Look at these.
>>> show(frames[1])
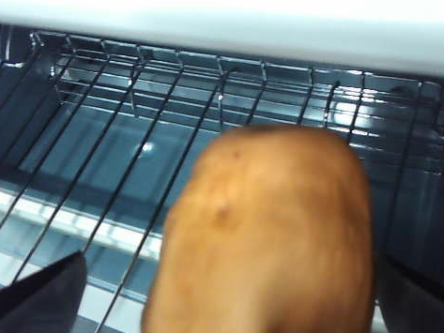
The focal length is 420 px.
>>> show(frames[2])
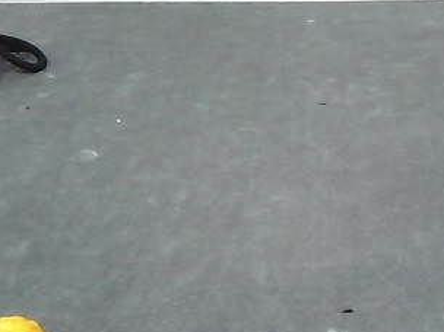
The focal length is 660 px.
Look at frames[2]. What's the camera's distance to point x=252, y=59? roughly 0.599 meters
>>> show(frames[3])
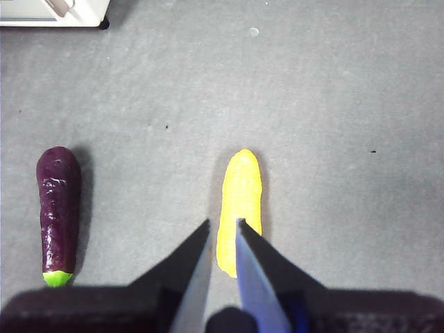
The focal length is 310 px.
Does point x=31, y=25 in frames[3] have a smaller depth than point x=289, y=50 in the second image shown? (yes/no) yes
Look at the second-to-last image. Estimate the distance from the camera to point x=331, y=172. roughly 0.416 meters
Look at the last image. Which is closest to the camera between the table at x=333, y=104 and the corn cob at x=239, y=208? the corn cob
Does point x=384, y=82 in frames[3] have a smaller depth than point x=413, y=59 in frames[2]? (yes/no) yes
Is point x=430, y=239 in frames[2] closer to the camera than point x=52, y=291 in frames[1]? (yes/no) no
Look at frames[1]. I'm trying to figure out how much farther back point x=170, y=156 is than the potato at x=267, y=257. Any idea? roughly 0.166 meters
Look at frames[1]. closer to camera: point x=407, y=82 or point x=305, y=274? point x=305, y=274
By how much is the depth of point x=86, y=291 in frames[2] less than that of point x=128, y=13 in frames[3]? 0.142 meters
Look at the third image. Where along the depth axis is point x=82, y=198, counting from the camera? roughly 0.372 meters
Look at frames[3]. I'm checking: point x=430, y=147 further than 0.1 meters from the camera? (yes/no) yes
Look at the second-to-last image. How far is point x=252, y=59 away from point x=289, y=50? roughly 0.041 meters
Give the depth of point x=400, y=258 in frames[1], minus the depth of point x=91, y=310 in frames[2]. -0.106 meters
